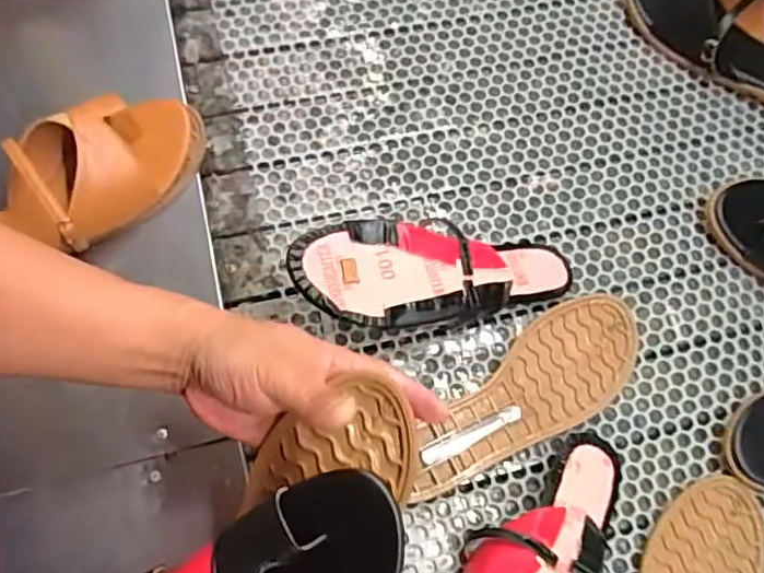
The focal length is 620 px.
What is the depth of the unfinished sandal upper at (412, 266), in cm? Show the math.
Endpoints: (288, 274), (571, 274)
True span ≈ 23.8 cm
Span in the image = 571 − 288 = 283 px
Depth = focal length × true span / span in the image = 620 × 23.8 / 283 = 52.1 cm
